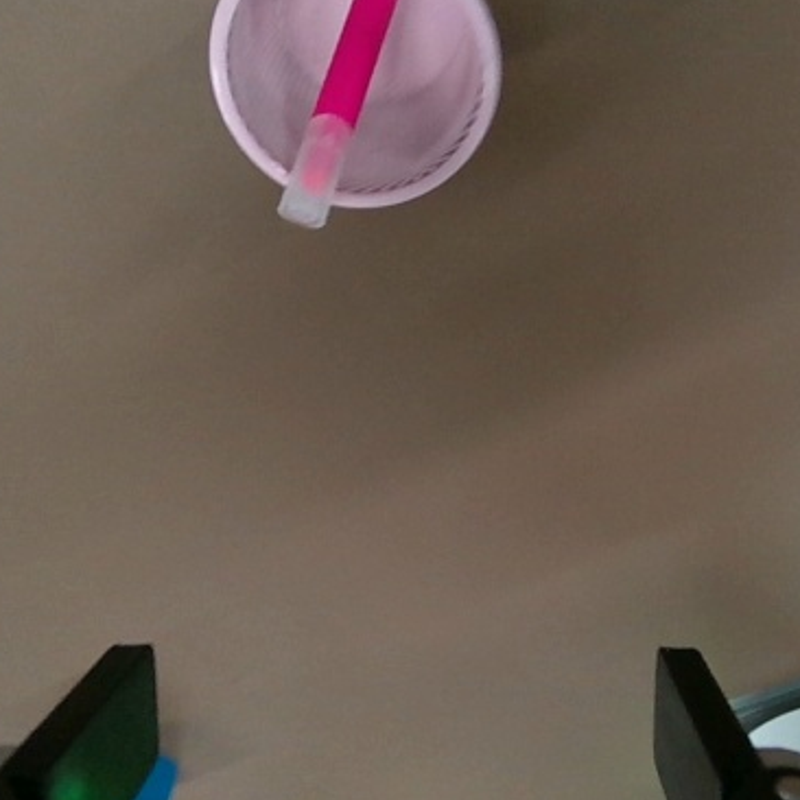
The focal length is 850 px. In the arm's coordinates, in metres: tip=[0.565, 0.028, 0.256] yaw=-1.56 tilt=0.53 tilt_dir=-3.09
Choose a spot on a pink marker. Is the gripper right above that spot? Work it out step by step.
Pink marker: pixel (333, 123)
Going straight down, the gripper lands at: (423, 148)
Offset right in the image: about -0.028 m
Offset up in the image: about 0.042 m
Image right, in the arm's axes = (cos(yaw), sin(yaw)) = (cos(-1.56), sin(-1.56)) = (0.011, -1.000)
Image up, in the arm's axes = (-sin(yaw), cos(yaw)) = (1.000, 0.011)
Move = offset right * image right + offset up * image up = -0.028 * (0.011, -1.000) + 0.042 * (1.000, 0.011) = (0.042, 0.028) m
Target = tip + move = (0.565, 0.028) + (0.042, 0.028) = (0.607, 0.056) m
Distance to move = sqrt(0.042^2 + 0.028^2) = 0.050 m
Lined up (within 0.02 m)? 0.050 >= 0.02, so no
